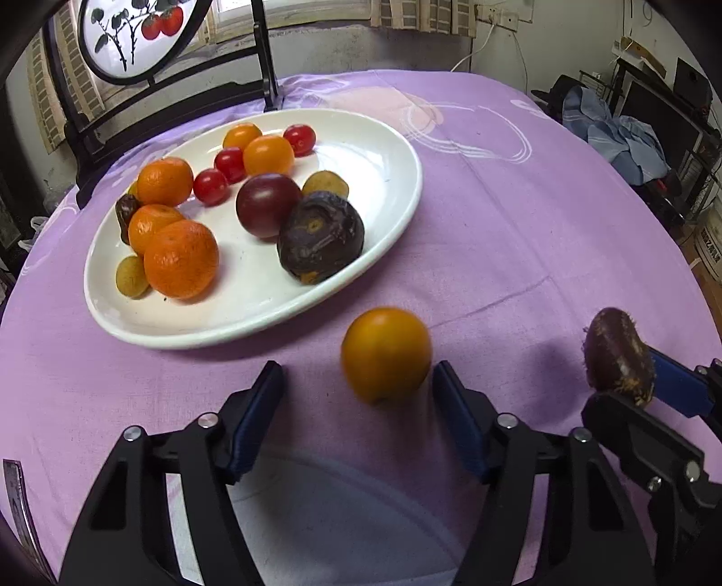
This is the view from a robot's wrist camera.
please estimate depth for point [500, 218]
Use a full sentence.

The camera is separated from point [500, 218] by 17 cm.

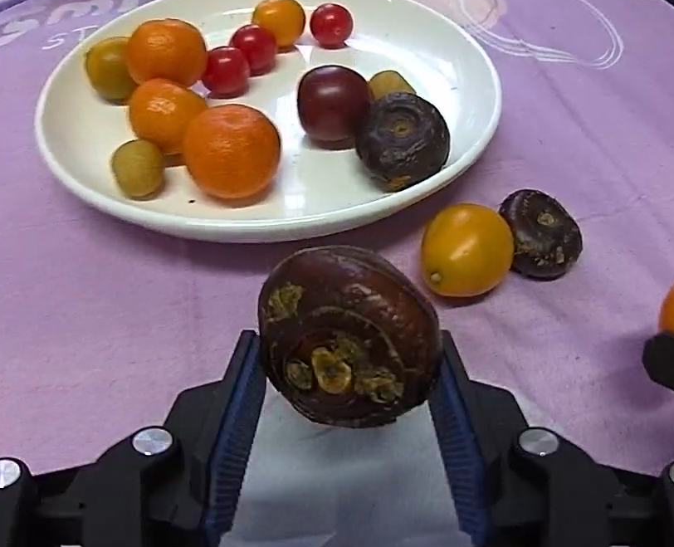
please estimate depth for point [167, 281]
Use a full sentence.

The camera is separated from point [167, 281] by 21 cm.

